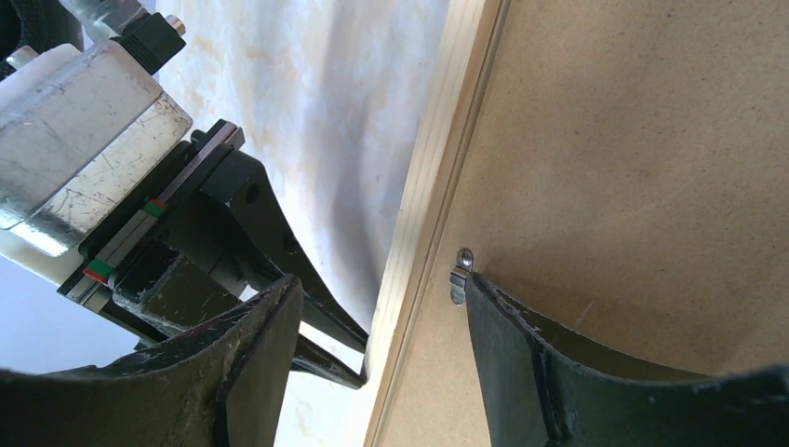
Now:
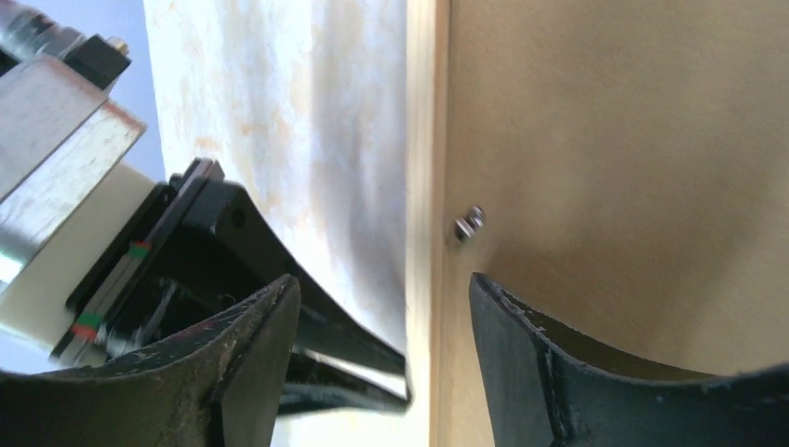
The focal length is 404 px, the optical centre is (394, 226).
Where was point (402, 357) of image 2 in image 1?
[365, 338]
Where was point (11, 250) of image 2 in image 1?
moved
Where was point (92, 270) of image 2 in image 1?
moved
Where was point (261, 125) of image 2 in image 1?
[268, 56]
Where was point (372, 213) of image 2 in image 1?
[363, 197]
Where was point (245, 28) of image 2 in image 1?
out of view
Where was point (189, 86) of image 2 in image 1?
out of view
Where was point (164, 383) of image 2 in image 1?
on the gripper
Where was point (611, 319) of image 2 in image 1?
hidden
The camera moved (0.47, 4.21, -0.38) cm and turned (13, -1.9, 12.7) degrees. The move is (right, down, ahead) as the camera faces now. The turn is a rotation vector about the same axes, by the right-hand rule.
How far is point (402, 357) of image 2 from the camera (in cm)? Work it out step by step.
Match in image 1: (365, 338)
Lens distortion: small
Without the rotation = (365, 338) rotated by (-13, 1.9, -12.7) degrees = (415, 447)
Shift in y = 447 − 357 = 90 px
Pixels from centre = 447 − 226 = 221 px
Depth = (focal length × move down − pixels from centre × move ahead) / shift = (404 × 4.21 − 221 × (-0.38)) / 90 = (1700.84 − (-83.98)) / 90 = 1784.82 / 90 = 19.8 cm
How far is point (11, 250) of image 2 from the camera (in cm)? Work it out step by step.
Match in image 1: it moved, so can't triangulate
Depth by eye ≈ 7.3 cm
